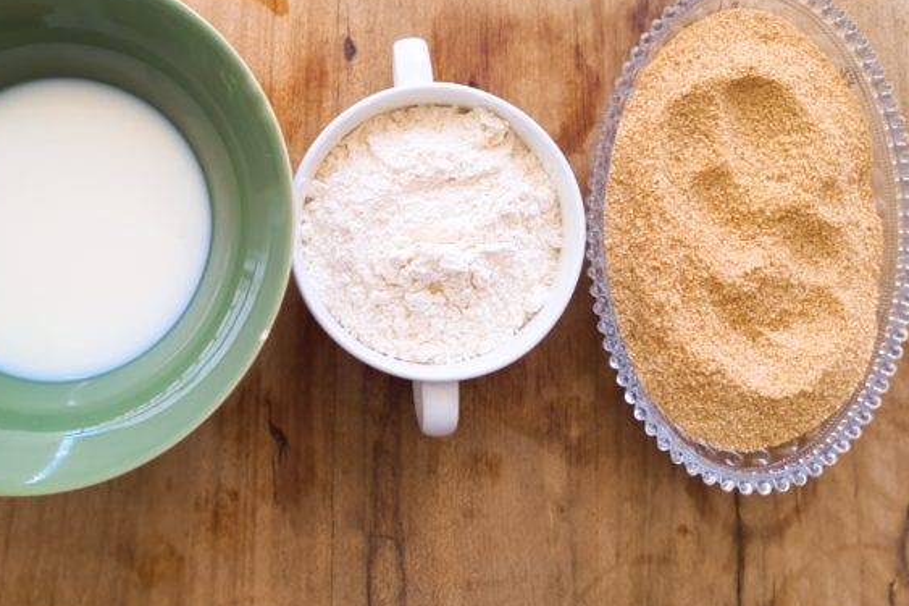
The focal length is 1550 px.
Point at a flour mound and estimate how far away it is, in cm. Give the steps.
Pixel: (433, 231)
Edges: (417, 361), (449, 105)
Apparent span = sqrt((449 - 417)^2 + (361 - 105)^2) = 258 px
Actual span: about 9.1 cm
Distance from the camera = focal length * actual span / apparent span = 1550 * 9.1 / 258 = 54.7 cm
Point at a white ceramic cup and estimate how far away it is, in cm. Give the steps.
Pixel: (570, 254)
Edges: (422, 41), (454, 429)
Apparent span = sqrt((454 - 422)^2 + (429 - 41)^2) = 389 px
Actual span: about 13.8 cm
Distance from the camera = focal length * actual span / apparent span = 1550 * 13.8 / 389 = 55.0 cm
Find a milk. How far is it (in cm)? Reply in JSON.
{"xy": [57, 228], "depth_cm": 53.4}
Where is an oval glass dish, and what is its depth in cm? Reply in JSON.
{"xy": [888, 204], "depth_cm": 58.9}
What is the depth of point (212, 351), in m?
0.529
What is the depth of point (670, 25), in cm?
58.1
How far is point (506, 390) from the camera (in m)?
0.584
